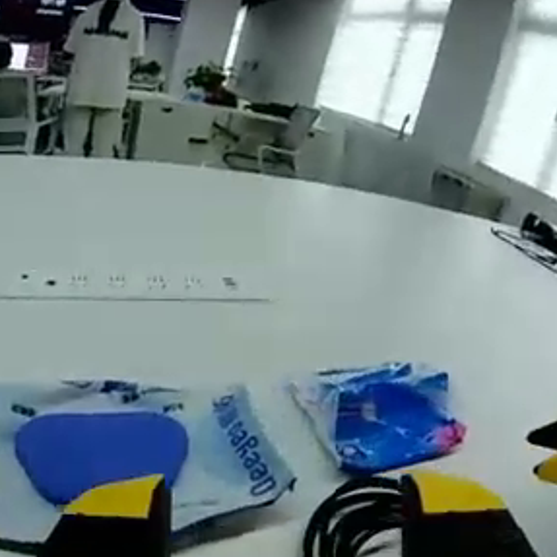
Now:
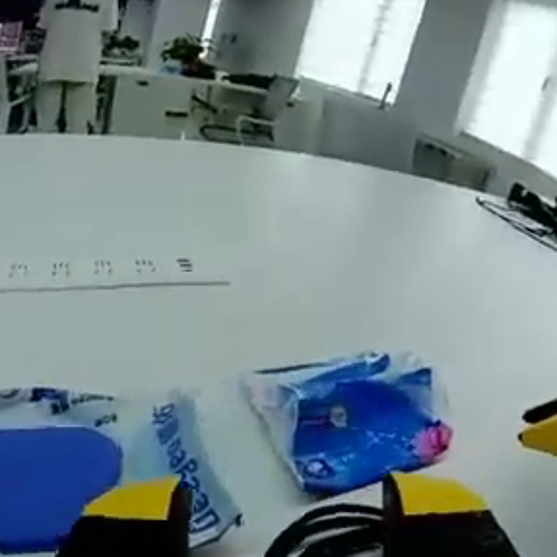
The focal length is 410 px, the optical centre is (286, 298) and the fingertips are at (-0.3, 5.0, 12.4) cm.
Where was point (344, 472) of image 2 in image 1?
[374, 456]
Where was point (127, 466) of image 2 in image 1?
[192, 447]
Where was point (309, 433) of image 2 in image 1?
[347, 421]
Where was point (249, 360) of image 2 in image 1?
[292, 364]
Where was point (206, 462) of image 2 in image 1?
[265, 440]
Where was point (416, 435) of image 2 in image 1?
[434, 430]
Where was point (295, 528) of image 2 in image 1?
[335, 498]
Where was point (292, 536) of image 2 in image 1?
[332, 504]
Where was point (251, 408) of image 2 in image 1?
[295, 403]
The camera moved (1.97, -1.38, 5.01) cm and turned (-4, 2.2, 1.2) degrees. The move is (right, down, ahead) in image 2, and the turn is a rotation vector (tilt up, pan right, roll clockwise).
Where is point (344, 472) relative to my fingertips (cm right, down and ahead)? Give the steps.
Match in image 1: (374, 456)
Lens distortion: large, but it has little effect on this depth
Without the rotation = (374, 456) rotated by (4, -2.2, -1.2) degrees = (359, 421)
Parallax in y = 421 - 472 = -51 px
Pixels from centre = 421 - 298 = 123 px
Depth = (focal length * move down - pixels from centre * move ahead) / parallax = (410 * (-1.38) - 123 * 5.01) / (-51) = (-565.8 - 616.23) / (-51) = -1182.03 / (-51) = 23.2 cm
Right of the camera ~ 3.5 cm
Down from the camera ~ 10.5 cm
From the fingertips = (right, down, depth) - fingertips = (3.5, 10.5, 23.2) - (-0.3, 5.0, 12.4) = (3.8, 5.5, 10.8) cm
Is that point where the fingertips would close? no
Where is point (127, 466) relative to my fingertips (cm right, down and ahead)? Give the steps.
Match in image 1: (192, 447)
Lens distortion: too large to triangulate
Depth by eye ~ 19.5 cm
Right of the camera ~ -8.5 cm
Down from the camera ~ 9.0 cm
From the fingertips = (right, down, depth) - fingertips = (-8.5, 9.0, 19.5) - (-0.3, 5.0, 12.4) = (-8.2, 4.0, 7.1) cm
Is that point where the fingertips would close? no
